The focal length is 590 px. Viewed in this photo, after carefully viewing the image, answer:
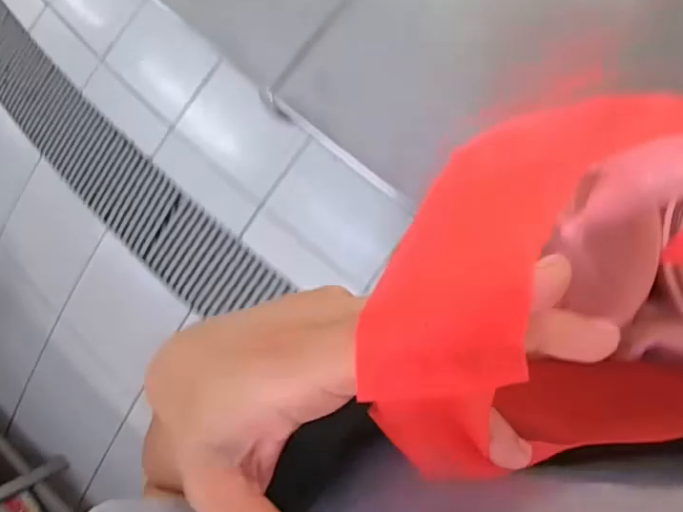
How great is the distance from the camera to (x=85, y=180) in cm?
136.4

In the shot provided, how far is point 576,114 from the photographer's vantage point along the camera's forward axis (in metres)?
0.276

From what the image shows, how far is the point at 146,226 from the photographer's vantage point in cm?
134.8

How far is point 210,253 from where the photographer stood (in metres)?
1.305

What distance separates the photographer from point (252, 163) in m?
1.294

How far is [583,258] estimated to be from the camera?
296mm

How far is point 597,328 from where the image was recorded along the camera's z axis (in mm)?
146

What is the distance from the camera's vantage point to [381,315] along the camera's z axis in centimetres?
13.9

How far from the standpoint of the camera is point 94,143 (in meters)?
1.354
